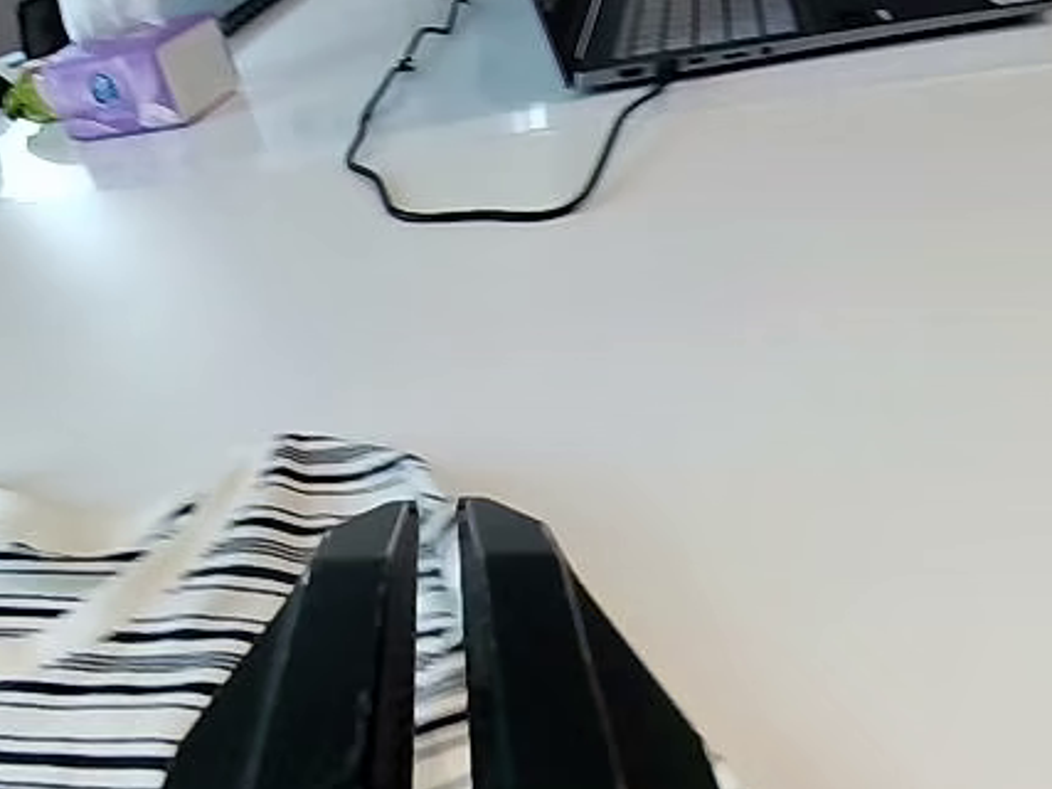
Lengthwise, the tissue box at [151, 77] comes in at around 149 millimeters.
